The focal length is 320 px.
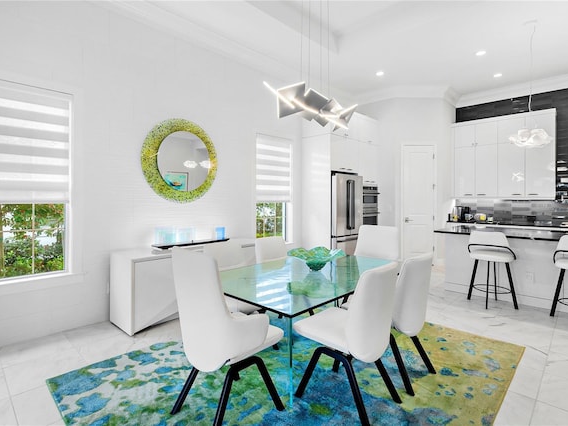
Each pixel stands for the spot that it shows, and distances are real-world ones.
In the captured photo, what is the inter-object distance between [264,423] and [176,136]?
313cm

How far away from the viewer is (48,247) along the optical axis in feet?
10.2

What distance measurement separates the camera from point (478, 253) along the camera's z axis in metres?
3.87

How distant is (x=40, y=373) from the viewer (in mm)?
2361

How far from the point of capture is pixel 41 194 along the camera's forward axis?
2.96 m

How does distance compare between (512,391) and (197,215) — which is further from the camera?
(197,215)

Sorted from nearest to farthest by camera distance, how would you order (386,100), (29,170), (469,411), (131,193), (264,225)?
(469,411), (29,170), (131,193), (264,225), (386,100)

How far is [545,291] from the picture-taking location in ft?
12.2

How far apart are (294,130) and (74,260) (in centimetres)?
358

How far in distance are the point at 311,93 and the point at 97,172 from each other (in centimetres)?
230

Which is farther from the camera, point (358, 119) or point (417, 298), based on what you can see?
point (358, 119)

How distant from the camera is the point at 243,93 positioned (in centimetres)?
458

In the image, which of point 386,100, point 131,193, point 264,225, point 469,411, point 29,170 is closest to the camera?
point 469,411

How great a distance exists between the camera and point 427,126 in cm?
588

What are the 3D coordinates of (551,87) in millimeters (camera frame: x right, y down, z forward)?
(4488, -2106, 5382)

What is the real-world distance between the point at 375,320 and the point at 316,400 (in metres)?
0.75

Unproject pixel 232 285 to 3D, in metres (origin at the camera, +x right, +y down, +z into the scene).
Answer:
(-0.35, 0.50, 2.21)

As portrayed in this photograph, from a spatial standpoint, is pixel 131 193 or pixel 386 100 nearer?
pixel 131 193

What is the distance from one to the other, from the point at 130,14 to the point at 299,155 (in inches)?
116

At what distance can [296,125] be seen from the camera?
210 inches

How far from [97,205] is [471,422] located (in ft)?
11.5

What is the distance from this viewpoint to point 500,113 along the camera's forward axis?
5909 millimetres

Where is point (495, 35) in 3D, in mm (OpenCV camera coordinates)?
(2652, -2226, 4026)
